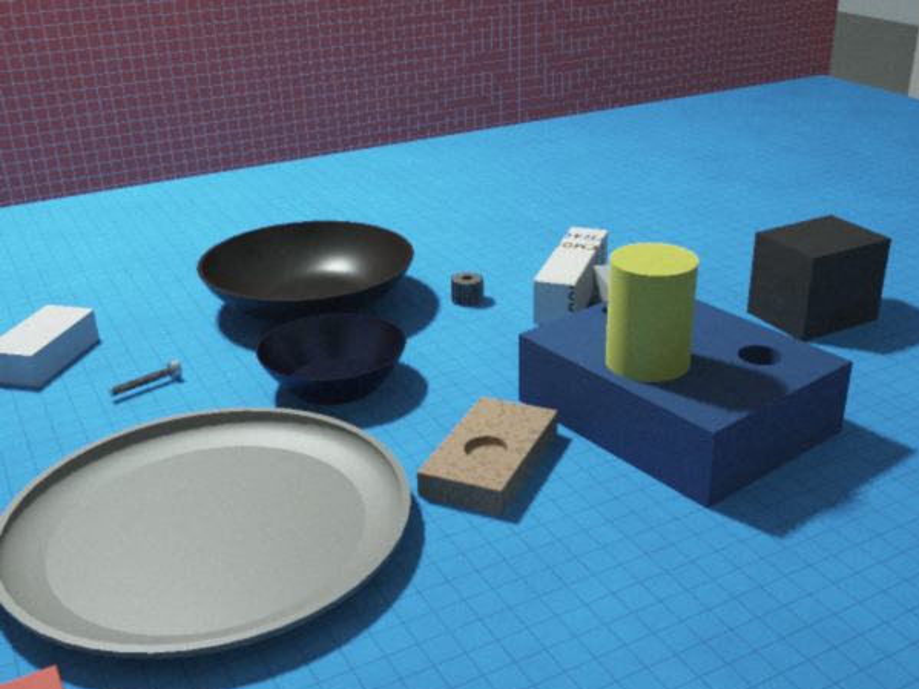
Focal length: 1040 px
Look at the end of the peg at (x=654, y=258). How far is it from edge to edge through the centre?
roughly 4.5 centimetres
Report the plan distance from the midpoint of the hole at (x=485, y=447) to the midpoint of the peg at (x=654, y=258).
roughly 9.5 centimetres
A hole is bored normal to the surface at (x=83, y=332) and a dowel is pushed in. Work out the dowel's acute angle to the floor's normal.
roughly 90°
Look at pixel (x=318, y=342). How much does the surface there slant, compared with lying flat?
roughly 53°
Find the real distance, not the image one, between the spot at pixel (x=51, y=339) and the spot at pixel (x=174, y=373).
roughly 8.1 centimetres
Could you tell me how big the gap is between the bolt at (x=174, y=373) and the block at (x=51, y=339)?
roughly 5.2 centimetres
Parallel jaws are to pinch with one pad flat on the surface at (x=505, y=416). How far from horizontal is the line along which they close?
roughly 90°
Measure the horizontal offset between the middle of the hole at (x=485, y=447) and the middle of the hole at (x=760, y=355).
roughly 15.5 centimetres
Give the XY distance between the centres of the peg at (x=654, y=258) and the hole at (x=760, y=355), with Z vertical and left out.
roughly 6.2 centimetres
